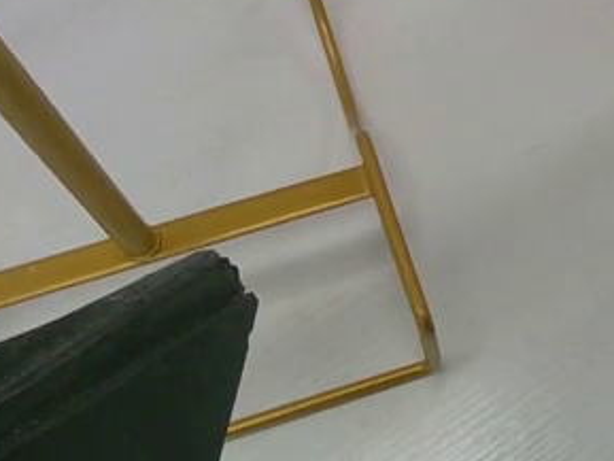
### Given the surface at [120, 215] and the surface at [559, 88], return the one closer to the camera.
The surface at [120, 215]

### depth of the surface at [604, 128]
Approximately 33.9 cm

### Work out how far the surface at [330, 143] is from the camera's viewpoint.
Approximately 35.9 cm

### What depth does the camera see the surface at [351, 328] at?
Approximately 32.9 cm

### Give me the range from the camera to the surface at [287, 190].
Approximately 30.2 cm

### From the camera's point of view, is the surface at [181, 383] more than 20 cm away?
Nope

### In three-dimensional space, how far apart are the surface at [181, 383] and the surface at [120, 215]?
Approximately 14.8 cm

